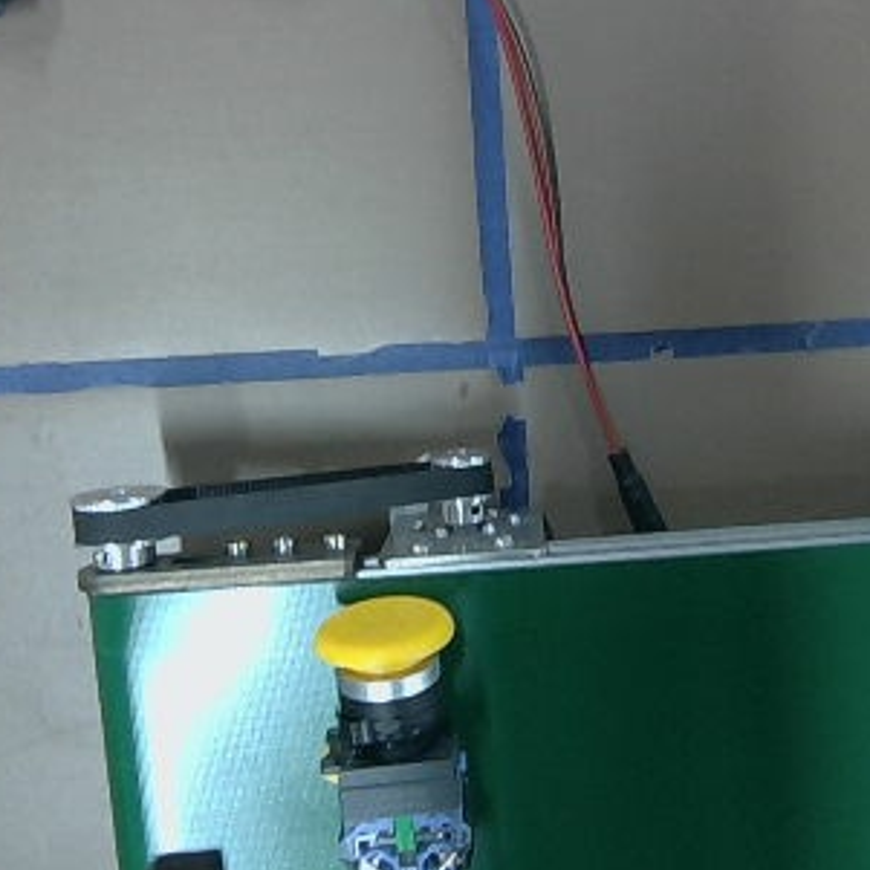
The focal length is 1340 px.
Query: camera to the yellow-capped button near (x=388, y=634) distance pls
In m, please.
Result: The yellow-capped button near (x=388, y=634) sits about 0.374 meters away.
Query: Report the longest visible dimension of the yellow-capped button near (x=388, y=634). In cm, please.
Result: I'd guess 3.9 centimeters.
